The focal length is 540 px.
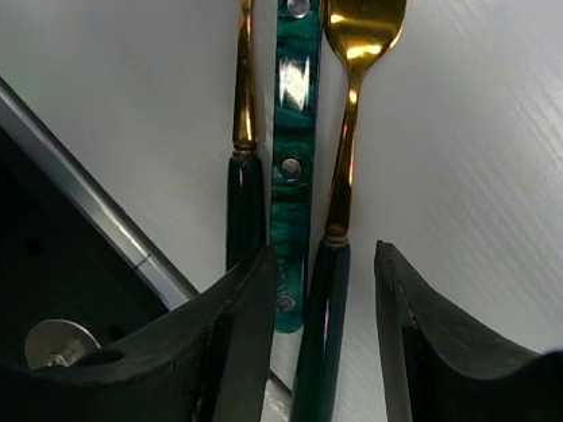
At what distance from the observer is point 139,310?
19.5cm

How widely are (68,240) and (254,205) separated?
0.07 meters

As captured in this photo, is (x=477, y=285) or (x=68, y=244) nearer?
(x=477, y=285)

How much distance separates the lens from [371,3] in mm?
148

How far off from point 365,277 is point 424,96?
0.205 ft

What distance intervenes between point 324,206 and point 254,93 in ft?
0.14

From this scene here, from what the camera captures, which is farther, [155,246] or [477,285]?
[155,246]

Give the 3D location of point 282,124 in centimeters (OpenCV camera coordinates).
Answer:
(0.1, -2.6, 16.1)

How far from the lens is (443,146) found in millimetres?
158

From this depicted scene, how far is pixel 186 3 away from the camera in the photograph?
16.1 centimetres

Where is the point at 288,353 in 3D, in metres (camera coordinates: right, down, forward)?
(0.003, 0.051, 0.193)

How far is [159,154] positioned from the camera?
7.05 inches

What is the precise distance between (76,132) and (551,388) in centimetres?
17.8

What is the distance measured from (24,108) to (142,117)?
4.2cm

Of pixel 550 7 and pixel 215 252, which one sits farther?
pixel 215 252

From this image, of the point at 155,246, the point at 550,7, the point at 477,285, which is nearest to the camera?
the point at 550,7

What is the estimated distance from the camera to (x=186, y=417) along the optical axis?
6.7cm

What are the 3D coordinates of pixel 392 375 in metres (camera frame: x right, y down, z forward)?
(0.020, 0.030, 0.095)

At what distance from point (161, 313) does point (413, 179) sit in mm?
100

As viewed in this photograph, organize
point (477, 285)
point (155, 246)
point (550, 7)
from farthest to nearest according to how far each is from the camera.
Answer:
1. point (155, 246)
2. point (477, 285)
3. point (550, 7)

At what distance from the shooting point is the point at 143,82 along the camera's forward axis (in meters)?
0.17

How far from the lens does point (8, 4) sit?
0.570 feet

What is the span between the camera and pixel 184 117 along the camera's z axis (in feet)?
0.57
